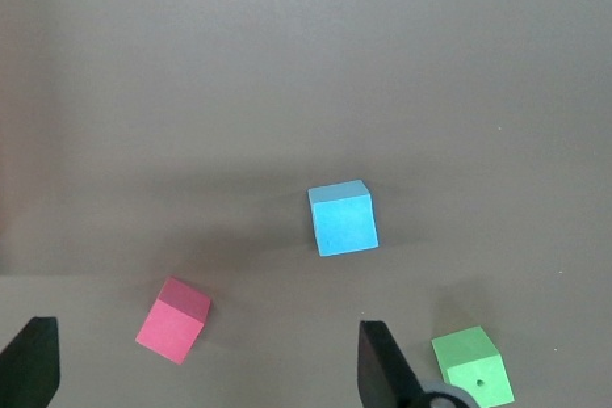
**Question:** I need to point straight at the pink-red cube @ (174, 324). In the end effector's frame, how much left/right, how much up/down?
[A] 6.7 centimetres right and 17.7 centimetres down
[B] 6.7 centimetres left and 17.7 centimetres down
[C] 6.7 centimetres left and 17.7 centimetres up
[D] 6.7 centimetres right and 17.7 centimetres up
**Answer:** B

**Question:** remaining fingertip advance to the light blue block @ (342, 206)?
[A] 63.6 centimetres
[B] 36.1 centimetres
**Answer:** B

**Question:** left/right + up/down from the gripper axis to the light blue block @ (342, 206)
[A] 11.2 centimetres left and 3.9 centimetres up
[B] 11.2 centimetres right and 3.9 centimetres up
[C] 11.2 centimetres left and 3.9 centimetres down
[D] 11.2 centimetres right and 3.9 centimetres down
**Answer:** D

